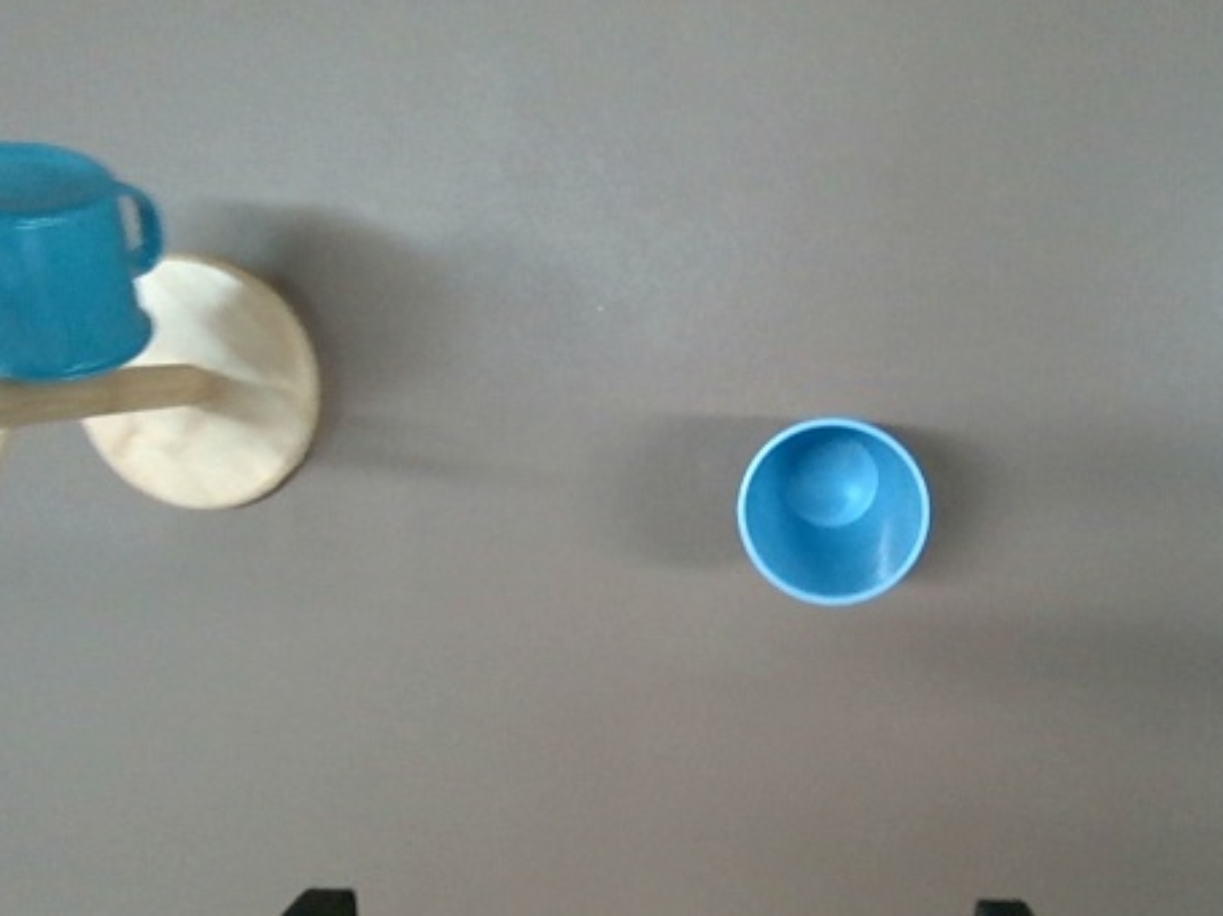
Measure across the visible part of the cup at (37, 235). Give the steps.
Actual size: about 9.1 cm
Edge pixels: (37, 144), (37, 378)
Apparent size = 378 - 144 = 234 px
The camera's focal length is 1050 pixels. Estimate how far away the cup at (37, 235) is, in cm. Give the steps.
Distance = focal length * actual size / apparent size = 1050 * 9.1 / 234 = 40.8 cm
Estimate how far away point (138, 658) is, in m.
0.59
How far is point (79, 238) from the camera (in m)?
0.40
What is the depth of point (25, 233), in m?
0.38
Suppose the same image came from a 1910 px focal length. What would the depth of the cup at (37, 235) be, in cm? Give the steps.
Distance = focal length * actual size / apparent size = 1910 * 9.1 / 234 = 74.3 cm
